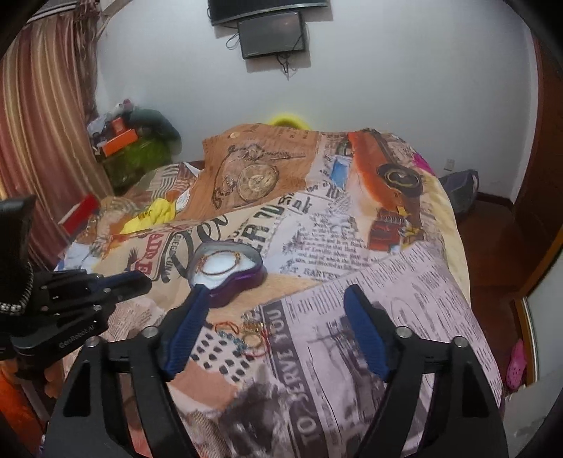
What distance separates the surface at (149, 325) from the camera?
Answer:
Estimated at 23.4 centimetres.
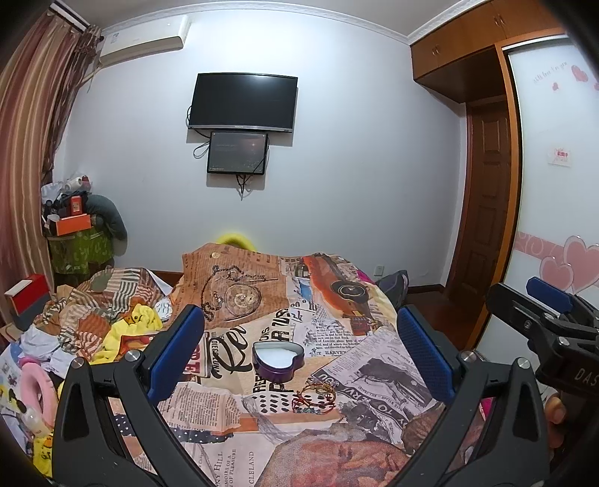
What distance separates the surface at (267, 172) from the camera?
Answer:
Estimated at 155.1 centimetres.
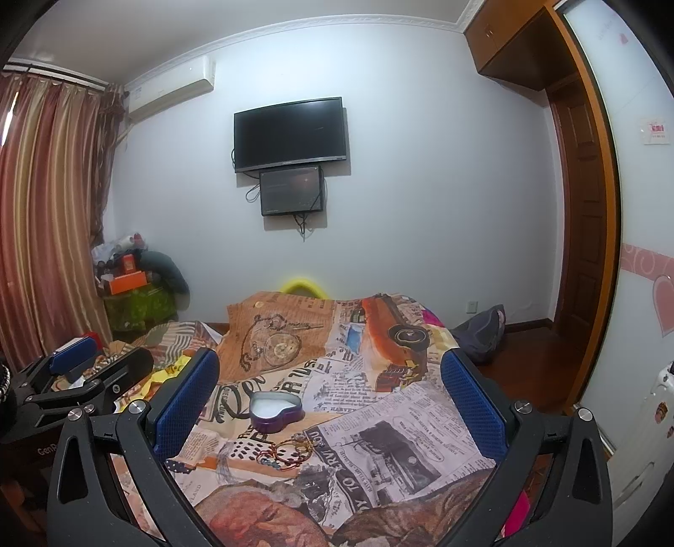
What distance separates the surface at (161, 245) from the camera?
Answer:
Estimated at 173.3 centimetres.
